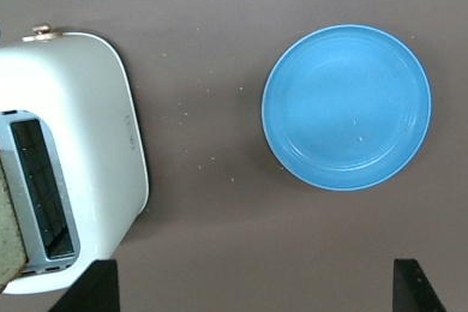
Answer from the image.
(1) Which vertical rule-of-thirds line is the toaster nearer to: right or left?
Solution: left
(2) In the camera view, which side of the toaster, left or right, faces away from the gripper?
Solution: left
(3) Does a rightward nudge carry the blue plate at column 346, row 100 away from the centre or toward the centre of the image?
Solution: away from the centre
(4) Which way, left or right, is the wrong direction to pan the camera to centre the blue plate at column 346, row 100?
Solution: left
